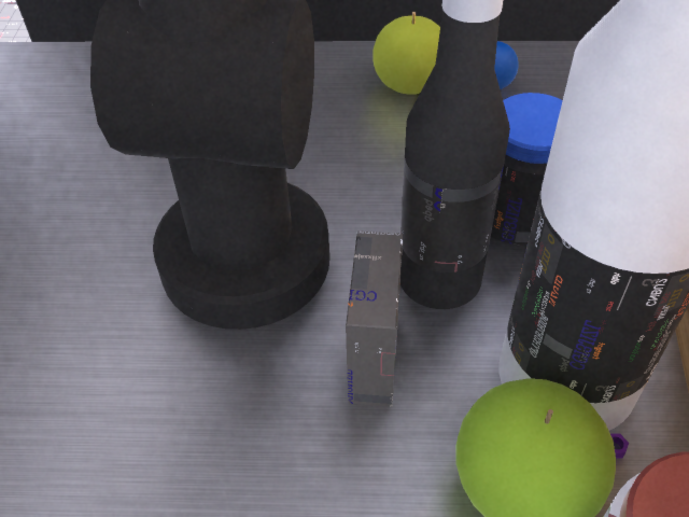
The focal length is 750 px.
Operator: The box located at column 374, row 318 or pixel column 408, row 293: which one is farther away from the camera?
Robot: Of the pair the box located at column 374, row 318 and pixel column 408, row 293, the one farther out is pixel column 408, row 293.
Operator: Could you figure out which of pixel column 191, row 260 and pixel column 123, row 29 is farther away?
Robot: Between pixel column 191, row 260 and pixel column 123, row 29, the one lying at greater depth is pixel column 191, row 260.
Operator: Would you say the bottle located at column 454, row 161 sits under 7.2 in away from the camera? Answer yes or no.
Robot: no
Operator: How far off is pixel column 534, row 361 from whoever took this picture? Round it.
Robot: By my estimate, pixel column 534, row 361 is 17 in from the camera.
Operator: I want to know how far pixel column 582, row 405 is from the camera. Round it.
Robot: The scene depth at pixel column 582, row 405 is 15 in.
